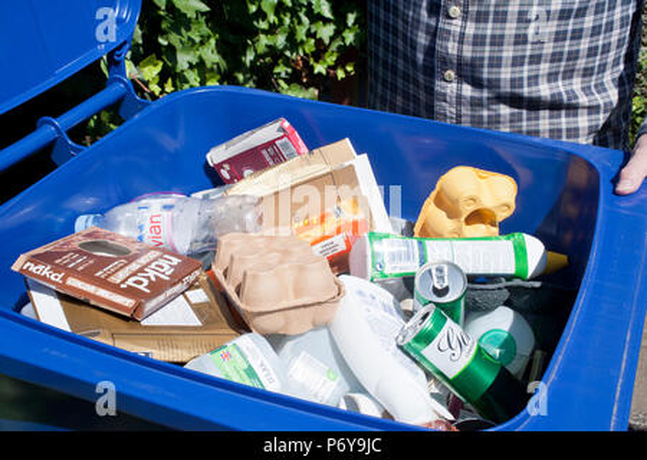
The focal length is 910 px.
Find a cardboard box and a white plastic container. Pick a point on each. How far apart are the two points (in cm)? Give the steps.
Cardboard box: pixel (150, 334), depth ~ 77.5 cm
White plastic container: pixel (381, 352), depth ~ 77.5 cm
Gap across the image ~ 19.8 cm
Depth gap = 77.5 - 77.5 = 0.0 cm
Distance = sqrt(gap across the image**2 + depth gap**2) = sqrt(19.8**2 + 0.0**2) = 19.8 cm
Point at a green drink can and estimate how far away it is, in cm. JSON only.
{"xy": [462, 364], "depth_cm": 74.8}
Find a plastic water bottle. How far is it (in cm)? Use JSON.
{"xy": [179, 220], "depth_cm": 93.9}
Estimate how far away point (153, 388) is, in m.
0.67
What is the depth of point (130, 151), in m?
0.97
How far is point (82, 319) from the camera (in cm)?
78.0
